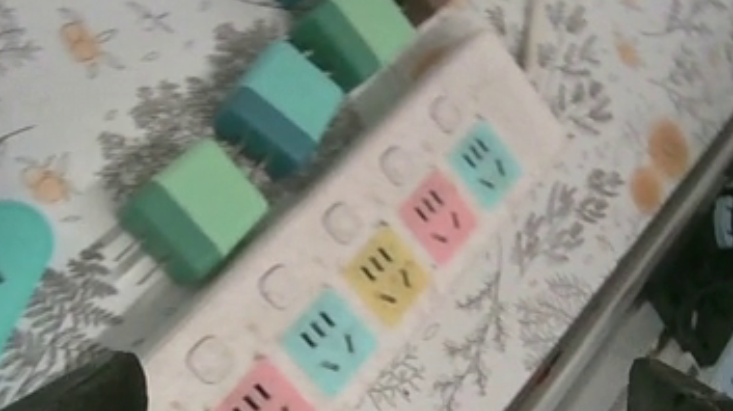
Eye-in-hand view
Question: Is the teal socket block at <202, 206> thinner than 0.11 metres across?
Answer: Yes.

Question: which way must the teal socket block at <202, 206> travel sideways to end up centred in the photo?
Answer: Right.

